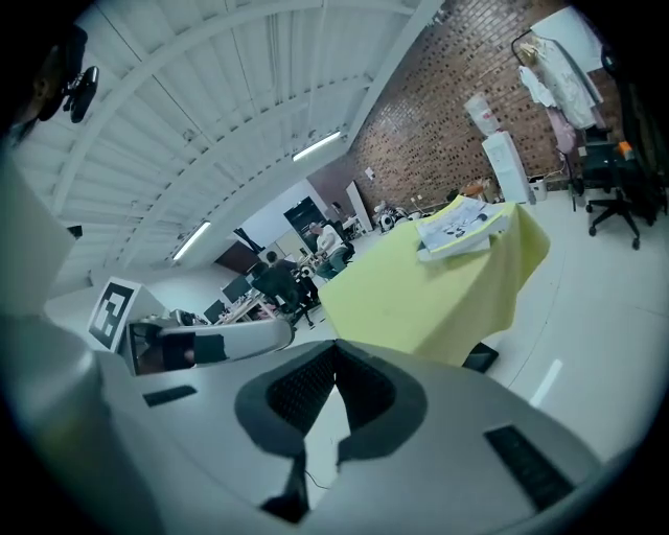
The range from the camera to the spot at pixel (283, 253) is 6.07 meters.
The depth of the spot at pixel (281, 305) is 2.17 meters.
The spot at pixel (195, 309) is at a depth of 2.91 meters.
